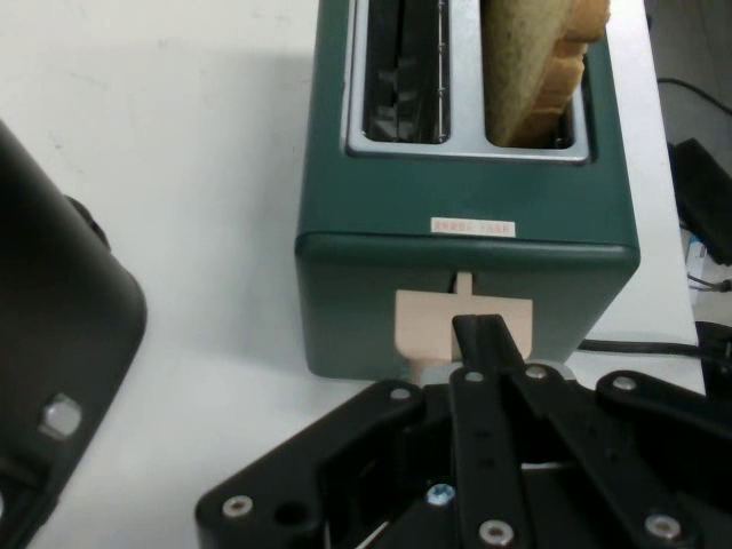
depth excess of pixel 235,189 over pixel 445,269:
19cm
closer to viewer pixel 269,318 vs pixel 611,167:
pixel 611,167
pixel 192,296 observed depth:
43cm
viewer distance to pixel 484,503:
10cm
pixel 528,386 depth value:
14cm
pixel 445,269–pixel 235,189 distance:
23cm
